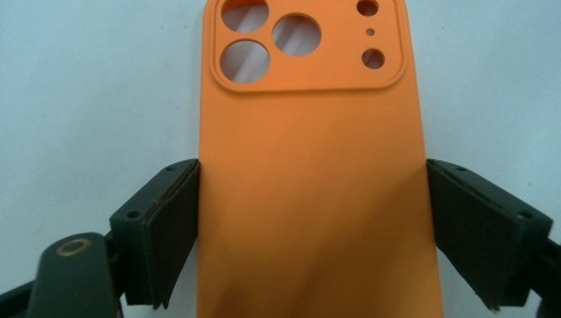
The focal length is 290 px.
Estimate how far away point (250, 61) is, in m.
0.10
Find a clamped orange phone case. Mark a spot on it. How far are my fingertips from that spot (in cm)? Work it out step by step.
Where the fingertips would meet: pixel (305, 178), depth: about 11.4 cm
Clamped orange phone case: pixel (318, 249), depth: about 7.8 cm
Forward = object depth - fingertip depth = 7.8 - 11.4 = -3.6 cm
Right of the fingertips: about 0.1 cm
Down from the fingertips: about 1.7 cm
Straight-line distance = sqrt(forward^2 + right^2 + down^2) = sqrt((-3.6)^2 + 0.1^2 + 1.7^2) = 4.0 cm
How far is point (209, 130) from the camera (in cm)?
8.7
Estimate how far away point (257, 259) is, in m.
0.08
